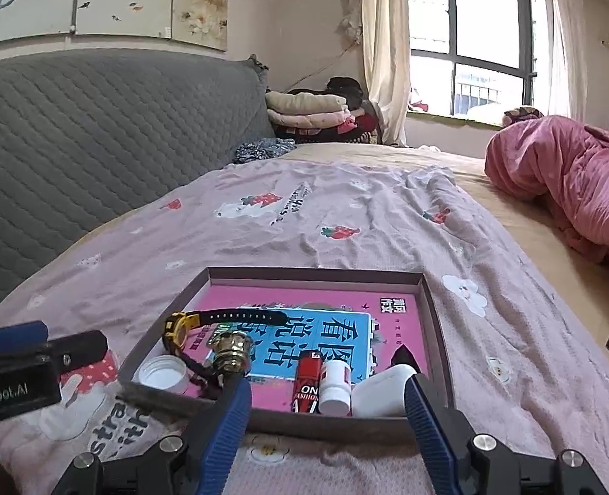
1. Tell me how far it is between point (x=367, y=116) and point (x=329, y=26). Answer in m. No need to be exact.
Around 1.05 m
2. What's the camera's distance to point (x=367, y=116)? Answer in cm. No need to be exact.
Around 236 cm
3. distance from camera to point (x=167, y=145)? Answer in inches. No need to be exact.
Around 41 in
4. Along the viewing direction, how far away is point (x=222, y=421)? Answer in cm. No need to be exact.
Around 8 cm
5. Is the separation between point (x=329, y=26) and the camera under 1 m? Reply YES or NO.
NO
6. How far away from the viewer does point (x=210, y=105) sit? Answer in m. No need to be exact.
Around 1.30 m
